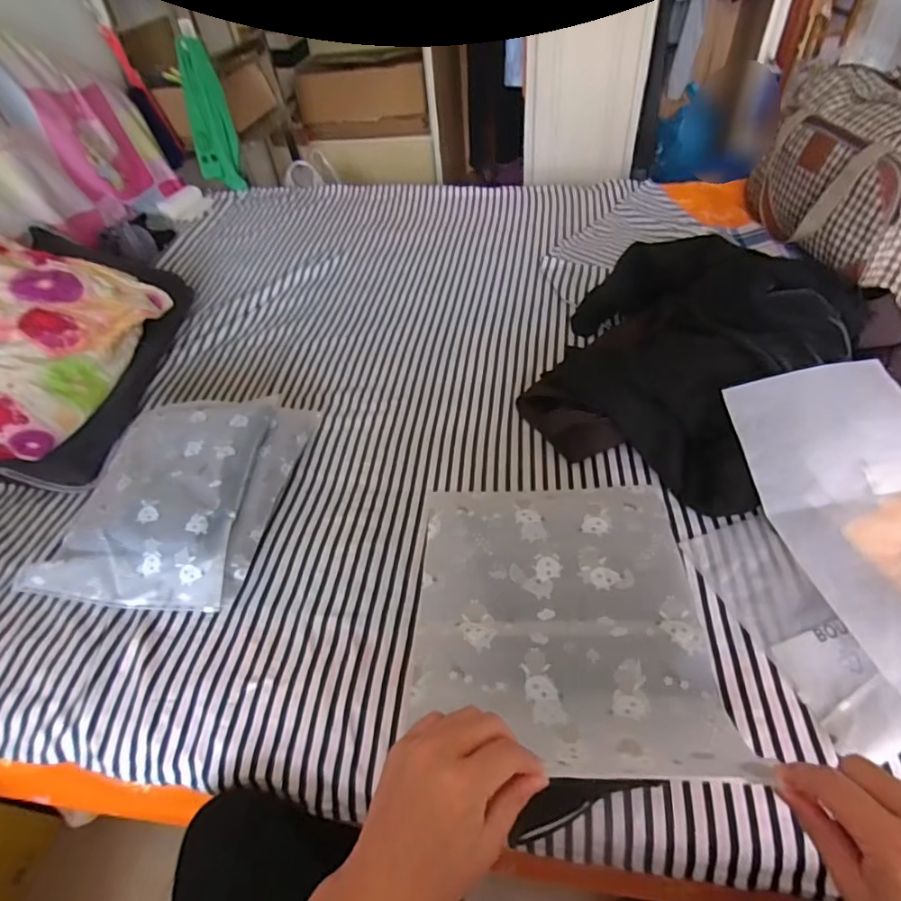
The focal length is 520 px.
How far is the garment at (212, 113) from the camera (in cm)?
146.2
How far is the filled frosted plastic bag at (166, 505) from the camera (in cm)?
82.4
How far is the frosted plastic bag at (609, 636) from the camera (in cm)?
51.6
